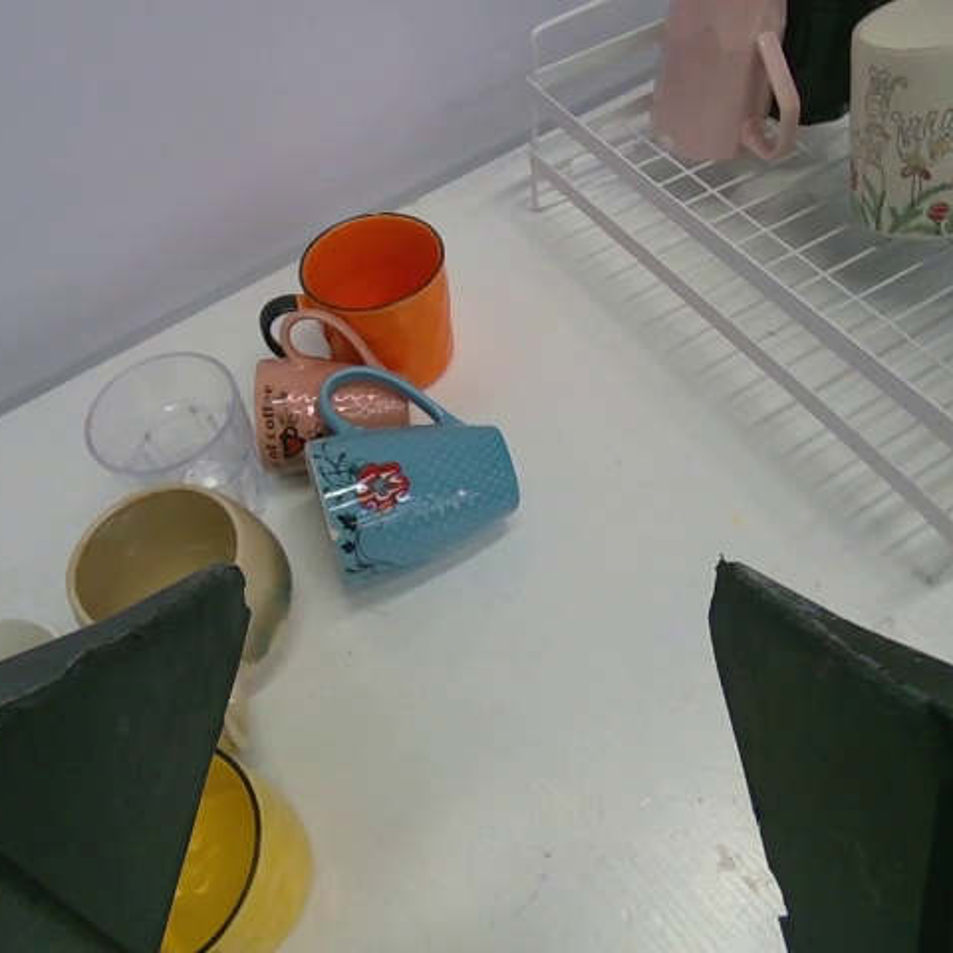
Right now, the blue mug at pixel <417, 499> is 0.25 meters from the gripper tips.
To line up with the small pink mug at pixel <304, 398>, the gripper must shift left.
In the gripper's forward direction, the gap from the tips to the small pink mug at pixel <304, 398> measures 0.24 meters.
